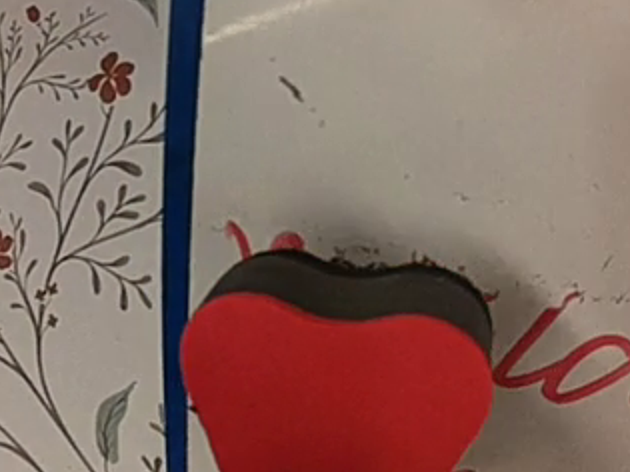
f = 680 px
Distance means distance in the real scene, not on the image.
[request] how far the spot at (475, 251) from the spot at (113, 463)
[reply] 160 mm
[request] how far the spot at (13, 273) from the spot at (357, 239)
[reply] 165 mm
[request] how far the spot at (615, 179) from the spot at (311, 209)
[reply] 49 mm
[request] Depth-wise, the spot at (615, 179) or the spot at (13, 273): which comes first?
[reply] the spot at (615, 179)
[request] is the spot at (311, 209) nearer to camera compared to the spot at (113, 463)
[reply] yes
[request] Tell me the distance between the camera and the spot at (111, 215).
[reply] 232 mm
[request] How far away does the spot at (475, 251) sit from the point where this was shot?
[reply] 107 mm
